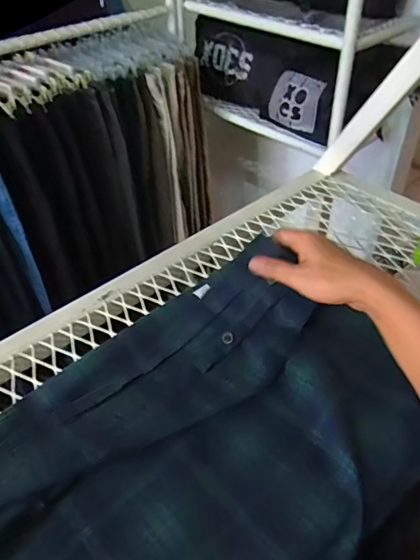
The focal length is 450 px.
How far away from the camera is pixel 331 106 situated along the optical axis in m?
1.19

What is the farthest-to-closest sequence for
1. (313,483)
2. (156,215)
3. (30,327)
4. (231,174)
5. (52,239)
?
(231,174)
(156,215)
(52,239)
(30,327)
(313,483)

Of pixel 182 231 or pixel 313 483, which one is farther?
pixel 182 231

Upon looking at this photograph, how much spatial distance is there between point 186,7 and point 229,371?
4.075 feet

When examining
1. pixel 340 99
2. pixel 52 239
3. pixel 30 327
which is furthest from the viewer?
pixel 52 239

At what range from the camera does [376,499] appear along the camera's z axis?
0.40 m

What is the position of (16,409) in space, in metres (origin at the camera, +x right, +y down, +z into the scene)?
(-0.201, 0.134, 0.467)

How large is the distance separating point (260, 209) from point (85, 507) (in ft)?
1.59

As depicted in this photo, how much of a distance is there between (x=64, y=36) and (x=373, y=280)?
43.96 inches

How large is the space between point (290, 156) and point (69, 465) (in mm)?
1480

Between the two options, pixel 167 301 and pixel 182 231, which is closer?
pixel 167 301

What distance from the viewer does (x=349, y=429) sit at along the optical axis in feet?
1.40

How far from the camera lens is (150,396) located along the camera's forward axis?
1.470ft

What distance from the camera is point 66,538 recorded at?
14.90 inches

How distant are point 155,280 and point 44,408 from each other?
230 mm

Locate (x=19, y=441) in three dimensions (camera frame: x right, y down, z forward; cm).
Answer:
(-16.8, 14.2, 39.6)

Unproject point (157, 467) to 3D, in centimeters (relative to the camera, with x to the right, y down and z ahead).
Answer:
(-4.8, 17.1, 41.1)

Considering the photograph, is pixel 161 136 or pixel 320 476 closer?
pixel 320 476

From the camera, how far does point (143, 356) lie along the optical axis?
19.38 inches

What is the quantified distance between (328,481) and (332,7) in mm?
1185

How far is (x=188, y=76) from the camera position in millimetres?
1265

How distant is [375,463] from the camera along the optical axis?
0.41 m

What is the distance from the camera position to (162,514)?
0.39 meters
